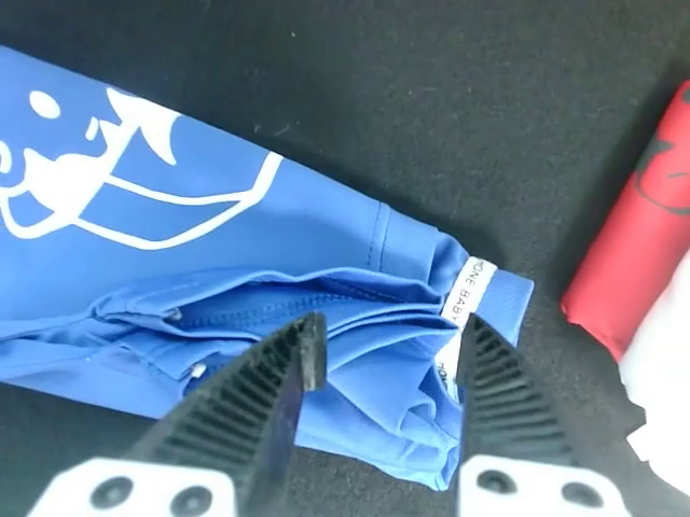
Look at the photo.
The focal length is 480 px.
**Question:** Work out how far the spot at pixel (69, 435) is from the camera's viewpoint.
**Answer:** About 210 mm from the camera.

**Question:** At what distance from the camera does the spot at pixel (220, 184) appear?
**Answer:** That's 184 mm.

**Question:** depth of the spot at pixel (8, 187)
**Answer:** Close to 185 mm.

**Question:** How far is the spot at pixel (671, 213) from me, looking through this camera?
**Answer:** Approximately 180 mm.

**Question:** How far into the scene is the spot at pixel (518, 114), counting from the camera?
**Answer:** It's roughly 197 mm from the lens.

**Question:** From the spot at pixel (69, 435), how far is the spot at pixel (347, 386)?
**Answer:** Just about 135 mm.

**Question:** Which of the spot at pixel (205, 456) or the spot at pixel (347, 386) is the shorter distance from the camera?
**Answer:** The spot at pixel (205, 456) is nearer the lens.

